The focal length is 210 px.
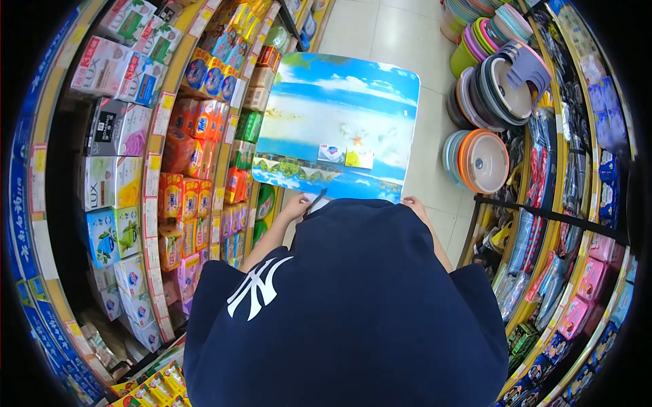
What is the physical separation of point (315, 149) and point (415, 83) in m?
0.50

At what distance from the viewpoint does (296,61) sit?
0.71 metres

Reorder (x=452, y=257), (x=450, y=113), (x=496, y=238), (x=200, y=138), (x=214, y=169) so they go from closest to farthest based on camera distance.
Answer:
(x=200, y=138) < (x=214, y=169) < (x=496, y=238) < (x=450, y=113) < (x=452, y=257)

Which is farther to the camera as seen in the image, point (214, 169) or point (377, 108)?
point (377, 108)

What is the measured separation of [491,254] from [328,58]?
4.495 ft

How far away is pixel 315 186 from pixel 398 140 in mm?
360

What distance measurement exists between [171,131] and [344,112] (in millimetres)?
596

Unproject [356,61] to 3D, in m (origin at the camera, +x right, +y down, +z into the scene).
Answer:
(0.135, -0.605, 0.690)

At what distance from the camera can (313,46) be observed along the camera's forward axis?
1036 millimetres

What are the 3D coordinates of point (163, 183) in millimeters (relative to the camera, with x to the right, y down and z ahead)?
(-375, -59, 380)

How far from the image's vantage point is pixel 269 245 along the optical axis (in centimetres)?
43.8

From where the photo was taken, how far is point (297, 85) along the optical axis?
28.71 inches

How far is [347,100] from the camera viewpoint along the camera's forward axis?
2.355 ft

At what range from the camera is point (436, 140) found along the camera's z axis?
3.557 feet

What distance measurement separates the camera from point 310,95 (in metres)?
0.73

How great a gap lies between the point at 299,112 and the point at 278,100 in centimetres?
10.8

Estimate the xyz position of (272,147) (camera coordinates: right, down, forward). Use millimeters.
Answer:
(-202, -241, 782)

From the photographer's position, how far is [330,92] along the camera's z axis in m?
0.72

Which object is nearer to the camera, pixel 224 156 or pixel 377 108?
pixel 224 156

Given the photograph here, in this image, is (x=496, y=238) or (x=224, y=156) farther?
(x=496, y=238)

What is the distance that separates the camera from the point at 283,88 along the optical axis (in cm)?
73.9

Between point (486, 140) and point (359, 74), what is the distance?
0.84m

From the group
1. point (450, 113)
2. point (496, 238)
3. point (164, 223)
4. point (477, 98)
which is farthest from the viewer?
point (450, 113)
